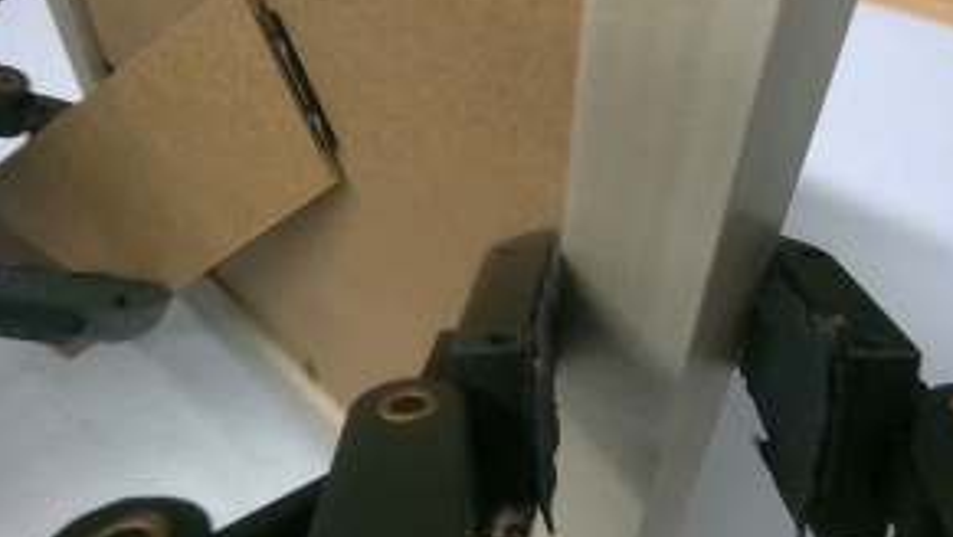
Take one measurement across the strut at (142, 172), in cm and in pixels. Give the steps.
True size ~ 5.1 cm
Endpoints: (91, 94), (207, 269)
Size in the image = sqrt((207 - 91)**2 + (269 - 94)**2) = 210 px
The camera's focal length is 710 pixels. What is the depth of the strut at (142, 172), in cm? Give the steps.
Depth = focal length * true size / size in the image = 710 * 5.1 / 210 = 17.2 cm
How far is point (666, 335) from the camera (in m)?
0.087
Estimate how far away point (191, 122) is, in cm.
17.1
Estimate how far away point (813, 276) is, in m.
0.088
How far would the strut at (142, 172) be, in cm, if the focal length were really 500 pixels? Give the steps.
Depth = focal length * true size / size in the image = 500 * 5.1 / 210 = 12.1 cm
